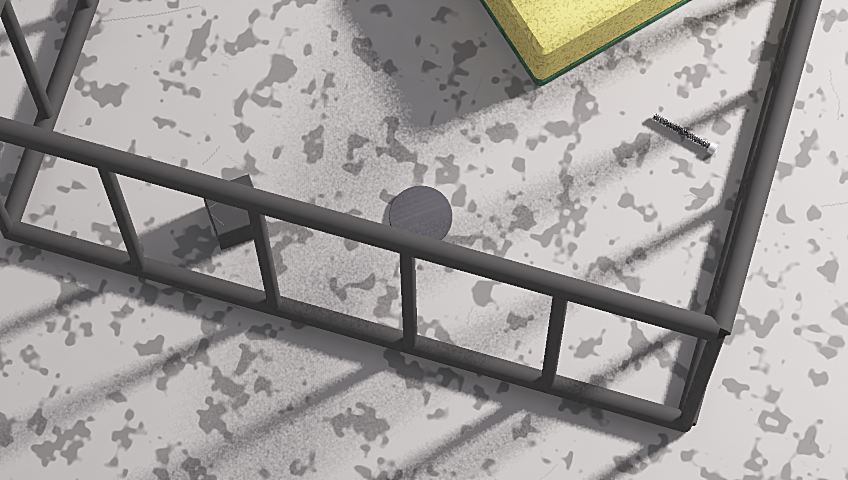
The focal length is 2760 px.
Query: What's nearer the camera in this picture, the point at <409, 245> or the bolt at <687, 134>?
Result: the point at <409, 245>
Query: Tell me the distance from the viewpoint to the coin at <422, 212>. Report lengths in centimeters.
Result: approx. 103.7 centimetres
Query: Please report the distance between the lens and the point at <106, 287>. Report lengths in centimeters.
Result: approx. 103.1 centimetres
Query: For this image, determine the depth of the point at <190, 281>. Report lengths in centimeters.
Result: approx. 102.2 centimetres
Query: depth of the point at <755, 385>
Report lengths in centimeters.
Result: approx. 101.9 centimetres
